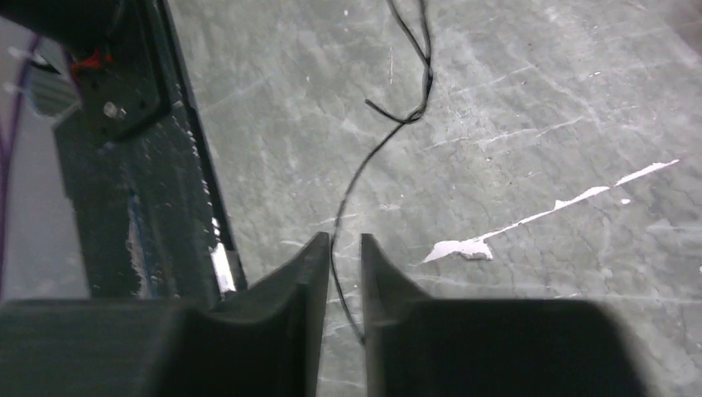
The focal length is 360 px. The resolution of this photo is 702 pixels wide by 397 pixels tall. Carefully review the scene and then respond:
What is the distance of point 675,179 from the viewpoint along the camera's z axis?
5.79 inches

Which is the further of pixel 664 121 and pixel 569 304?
pixel 664 121

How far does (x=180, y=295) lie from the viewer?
227 millimetres

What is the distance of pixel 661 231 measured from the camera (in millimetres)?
146

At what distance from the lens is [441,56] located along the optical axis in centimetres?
18.8

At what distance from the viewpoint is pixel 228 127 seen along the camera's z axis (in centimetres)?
23.2

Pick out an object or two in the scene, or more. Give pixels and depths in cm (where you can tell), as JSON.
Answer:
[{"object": "single thin black cable", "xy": [359, 170]}, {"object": "black frame rail", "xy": [125, 165], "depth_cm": 25.6}]

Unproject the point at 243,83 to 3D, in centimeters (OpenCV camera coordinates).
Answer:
(-7.4, -7.4, 23.2)

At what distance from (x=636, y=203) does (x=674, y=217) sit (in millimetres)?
14

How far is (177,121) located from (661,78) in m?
0.27

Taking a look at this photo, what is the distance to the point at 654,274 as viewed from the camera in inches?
5.73

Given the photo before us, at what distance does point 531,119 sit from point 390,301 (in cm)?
13.2

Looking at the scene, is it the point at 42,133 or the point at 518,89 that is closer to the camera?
the point at 518,89

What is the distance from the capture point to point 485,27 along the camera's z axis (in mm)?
182

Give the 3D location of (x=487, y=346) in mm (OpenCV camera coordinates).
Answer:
(11, 13, 30)

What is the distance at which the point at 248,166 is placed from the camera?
8.77 inches

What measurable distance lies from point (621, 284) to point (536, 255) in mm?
34

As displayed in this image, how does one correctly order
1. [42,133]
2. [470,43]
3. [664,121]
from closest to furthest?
[664,121] < [470,43] < [42,133]
